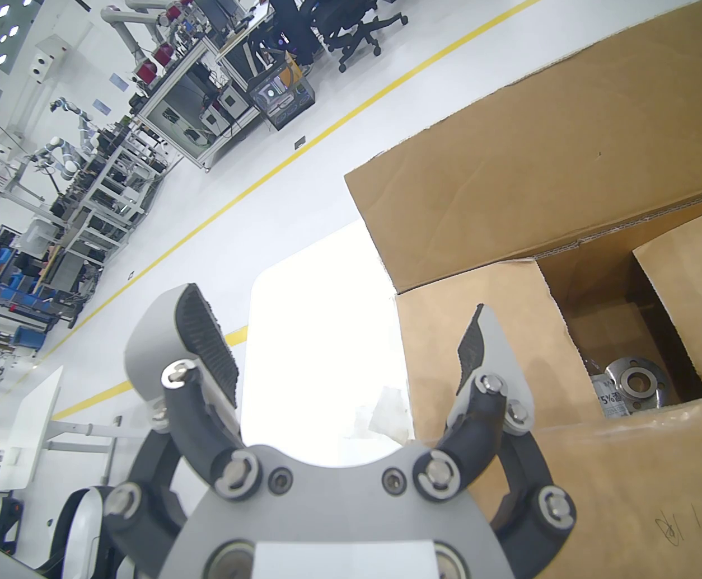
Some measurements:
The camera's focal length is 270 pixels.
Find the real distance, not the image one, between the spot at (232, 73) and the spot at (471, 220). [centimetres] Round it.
316 cm.
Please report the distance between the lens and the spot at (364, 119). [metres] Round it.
1.85 m.
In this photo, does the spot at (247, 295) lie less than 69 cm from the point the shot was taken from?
No.
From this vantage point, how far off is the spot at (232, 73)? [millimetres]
2379 mm.
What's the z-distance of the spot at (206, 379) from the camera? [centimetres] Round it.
9 cm.
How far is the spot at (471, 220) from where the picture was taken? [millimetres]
228 mm.
